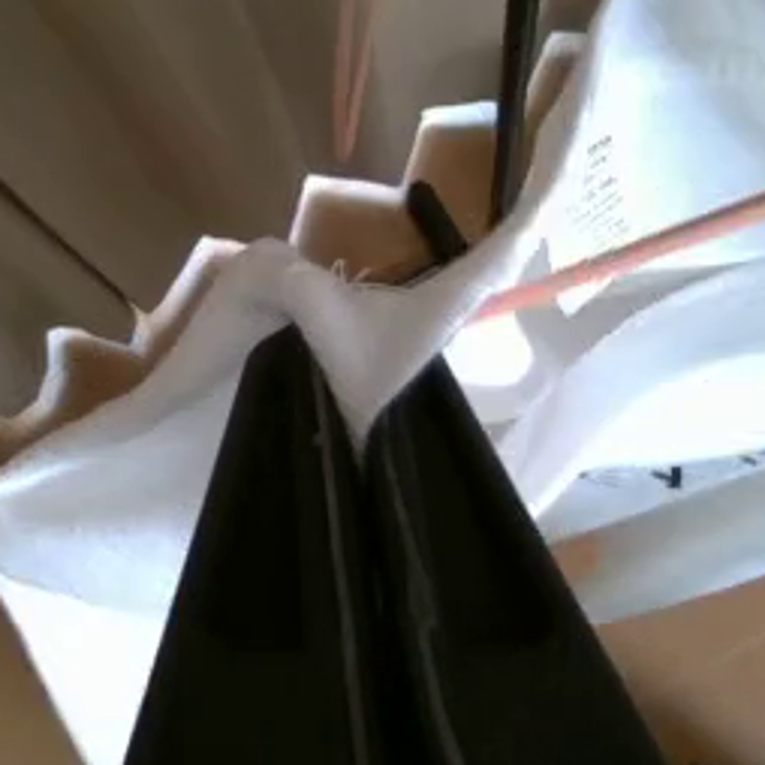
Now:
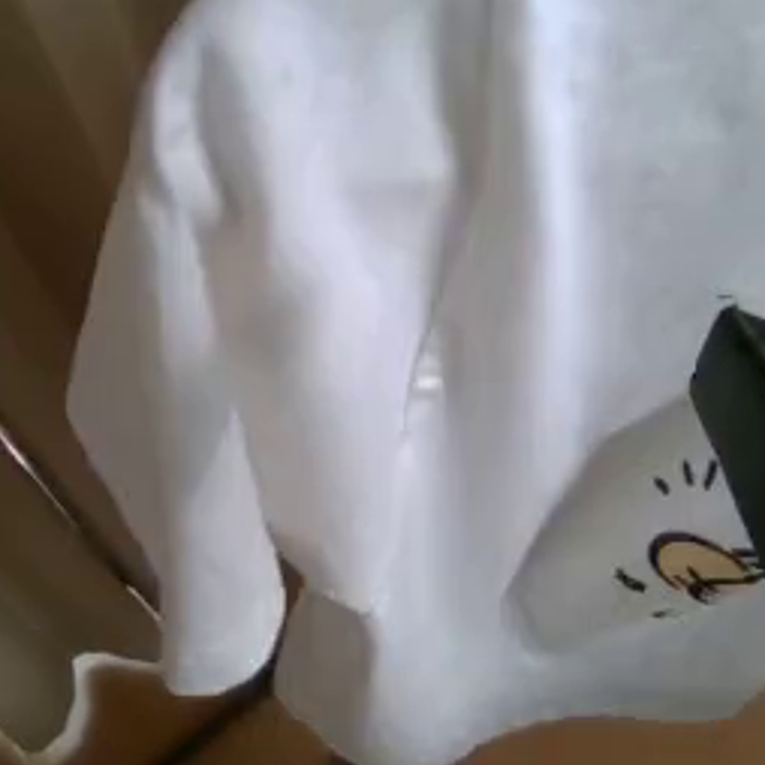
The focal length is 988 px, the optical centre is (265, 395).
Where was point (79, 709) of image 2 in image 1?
[53, 378]
